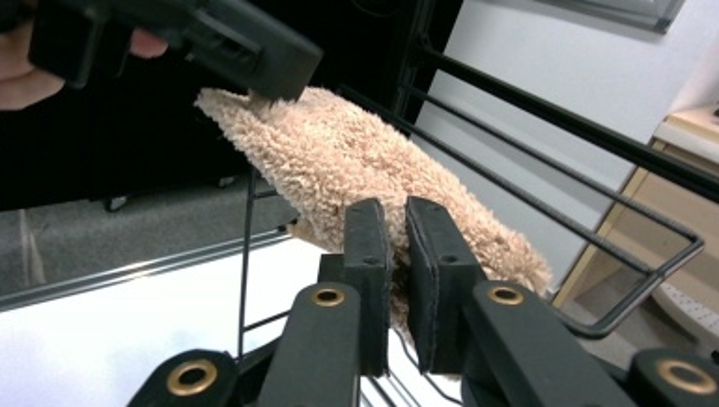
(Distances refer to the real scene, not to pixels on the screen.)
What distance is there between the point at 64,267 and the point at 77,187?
27.3 centimetres

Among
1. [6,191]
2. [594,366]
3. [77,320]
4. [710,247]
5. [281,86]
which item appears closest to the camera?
[594,366]

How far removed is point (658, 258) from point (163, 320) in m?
1.30

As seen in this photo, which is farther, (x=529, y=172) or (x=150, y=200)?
(x=150, y=200)

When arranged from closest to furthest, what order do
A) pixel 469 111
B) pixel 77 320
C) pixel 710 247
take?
pixel 77 320 → pixel 710 247 → pixel 469 111

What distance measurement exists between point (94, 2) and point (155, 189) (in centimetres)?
152.0

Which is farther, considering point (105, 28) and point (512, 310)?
point (105, 28)

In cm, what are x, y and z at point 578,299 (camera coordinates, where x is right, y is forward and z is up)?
(81.4, 150.5, -35.8)

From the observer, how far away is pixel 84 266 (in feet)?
4.03

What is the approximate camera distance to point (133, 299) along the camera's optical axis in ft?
1.33

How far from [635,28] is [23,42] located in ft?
4.30

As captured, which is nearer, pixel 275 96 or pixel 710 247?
pixel 275 96

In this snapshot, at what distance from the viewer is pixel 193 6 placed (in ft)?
0.41

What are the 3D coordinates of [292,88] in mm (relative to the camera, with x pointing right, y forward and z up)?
(-24, 145, 41)

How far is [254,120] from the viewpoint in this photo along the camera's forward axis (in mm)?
154

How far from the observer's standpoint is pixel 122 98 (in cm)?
123.9

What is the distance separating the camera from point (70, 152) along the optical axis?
1.24 meters

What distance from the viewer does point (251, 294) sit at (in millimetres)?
442

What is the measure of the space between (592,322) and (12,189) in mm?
1938

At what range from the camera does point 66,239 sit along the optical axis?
51.11 inches

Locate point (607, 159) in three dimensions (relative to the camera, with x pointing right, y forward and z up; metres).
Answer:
(0.725, 1.180, 0.128)

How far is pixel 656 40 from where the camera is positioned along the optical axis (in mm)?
1032

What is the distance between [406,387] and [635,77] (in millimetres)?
1109
